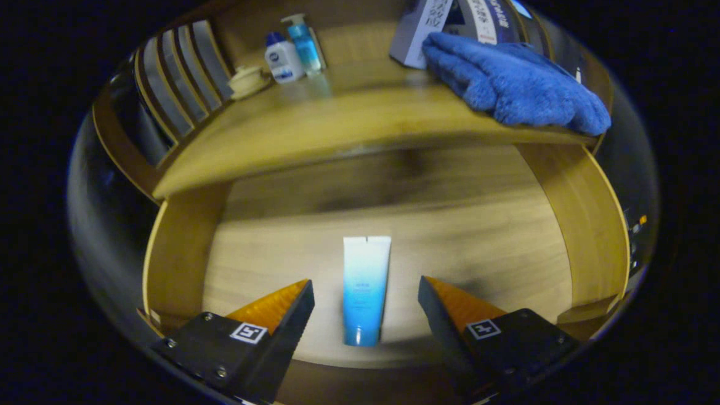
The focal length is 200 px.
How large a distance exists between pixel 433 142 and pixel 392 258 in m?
0.135

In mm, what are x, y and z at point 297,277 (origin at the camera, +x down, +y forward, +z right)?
(94, 200, -70)

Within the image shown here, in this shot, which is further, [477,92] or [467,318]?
[477,92]

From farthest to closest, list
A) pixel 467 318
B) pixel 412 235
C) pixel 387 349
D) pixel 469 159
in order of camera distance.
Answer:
pixel 469 159 → pixel 412 235 → pixel 387 349 → pixel 467 318

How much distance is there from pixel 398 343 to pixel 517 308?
0.131 meters

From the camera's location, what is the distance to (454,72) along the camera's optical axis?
0.117 m

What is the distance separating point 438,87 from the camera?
16.9cm

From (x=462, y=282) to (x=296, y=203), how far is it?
0.228 m

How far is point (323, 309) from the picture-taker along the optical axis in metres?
0.175

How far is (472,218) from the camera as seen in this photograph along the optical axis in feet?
0.668

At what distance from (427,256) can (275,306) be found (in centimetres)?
15.1

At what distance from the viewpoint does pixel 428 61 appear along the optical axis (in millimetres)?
181

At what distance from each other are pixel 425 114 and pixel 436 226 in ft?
0.440

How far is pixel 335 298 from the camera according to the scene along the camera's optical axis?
18.1cm

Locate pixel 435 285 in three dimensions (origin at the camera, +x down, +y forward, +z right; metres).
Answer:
(0.064, 0.118, 0.050)

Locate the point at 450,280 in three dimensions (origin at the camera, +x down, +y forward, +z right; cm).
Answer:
(8.8, 16.9, 8.8)

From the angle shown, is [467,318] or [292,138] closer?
[467,318]

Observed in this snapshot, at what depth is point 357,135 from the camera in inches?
5.14

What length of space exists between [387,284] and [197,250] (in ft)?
0.868

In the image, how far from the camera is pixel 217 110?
0.275 metres

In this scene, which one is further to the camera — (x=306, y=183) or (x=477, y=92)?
(x=306, y=183)

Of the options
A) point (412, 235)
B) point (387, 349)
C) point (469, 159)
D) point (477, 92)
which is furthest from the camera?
point (469, 159)

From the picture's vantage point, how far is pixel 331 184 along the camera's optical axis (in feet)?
0.887
